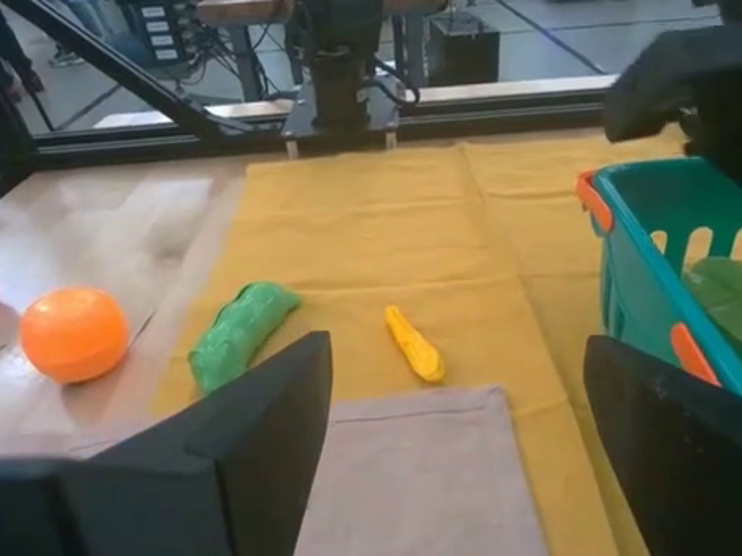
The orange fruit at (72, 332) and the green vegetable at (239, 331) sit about 89 mm from each other.
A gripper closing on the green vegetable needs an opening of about 31 mm.
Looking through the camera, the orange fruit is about 281 mm away.
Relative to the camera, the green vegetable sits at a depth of 292 mm.
